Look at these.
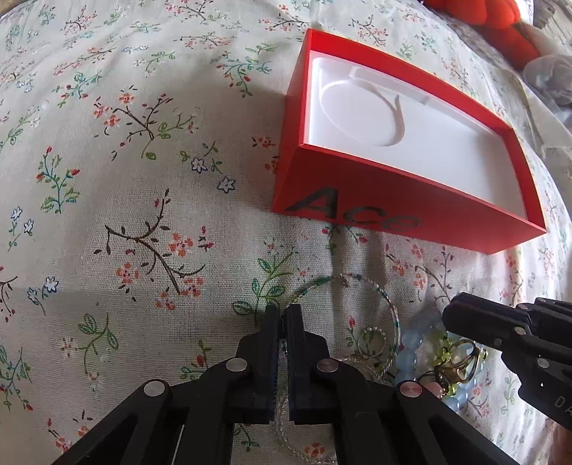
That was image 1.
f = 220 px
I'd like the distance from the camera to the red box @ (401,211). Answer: It's 12.0 centimetres away.
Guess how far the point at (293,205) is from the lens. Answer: Roughly 12.6 centimetres from the viewpoint.
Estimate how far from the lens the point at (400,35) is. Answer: 25.4 centimetres from the camera.
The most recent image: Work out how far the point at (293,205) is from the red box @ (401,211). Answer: approx 5.3 centimetres
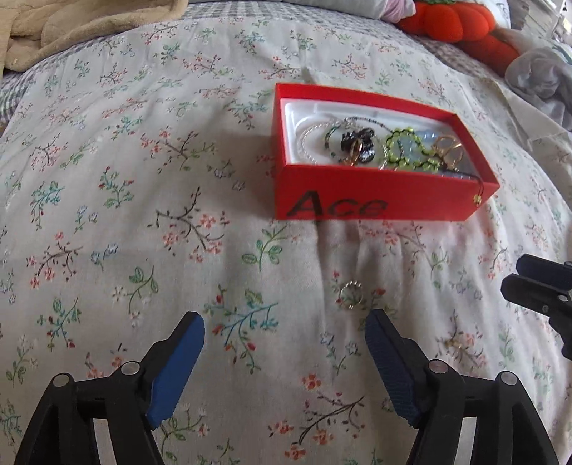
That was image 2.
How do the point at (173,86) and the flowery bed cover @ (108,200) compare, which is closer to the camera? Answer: The flowery bed cover @ (108,200) is closer to the camera.
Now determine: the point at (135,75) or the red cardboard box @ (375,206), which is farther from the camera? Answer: The point at (135,75).
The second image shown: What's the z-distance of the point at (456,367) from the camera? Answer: I'd say 14.1 centimetres.
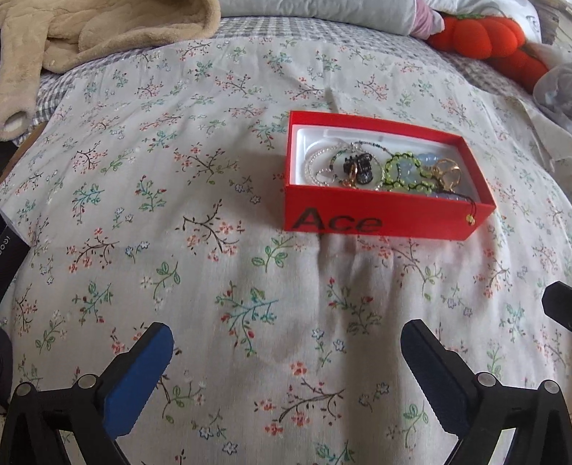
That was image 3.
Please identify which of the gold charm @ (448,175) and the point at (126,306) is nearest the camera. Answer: The point at (126,306) sits closer.
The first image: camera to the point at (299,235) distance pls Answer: Around 13.9 centimetres.
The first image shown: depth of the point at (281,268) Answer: The camera is 13.0 centimetres from the point at (281,268).
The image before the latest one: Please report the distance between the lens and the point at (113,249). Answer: The point at (113,249) sits about 15.7 centimetres away.
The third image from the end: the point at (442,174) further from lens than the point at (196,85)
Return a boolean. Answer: false
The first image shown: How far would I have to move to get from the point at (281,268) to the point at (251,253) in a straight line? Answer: The distance is about 1.7 centimetres.
